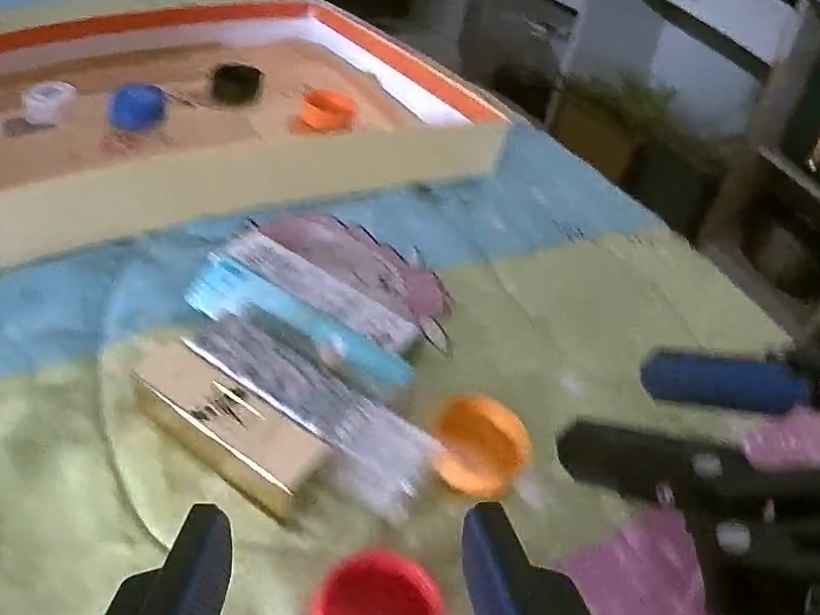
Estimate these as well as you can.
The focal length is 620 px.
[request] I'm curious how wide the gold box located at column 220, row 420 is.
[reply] 2.3 cm.
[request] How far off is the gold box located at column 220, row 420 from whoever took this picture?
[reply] 16.1 cm.
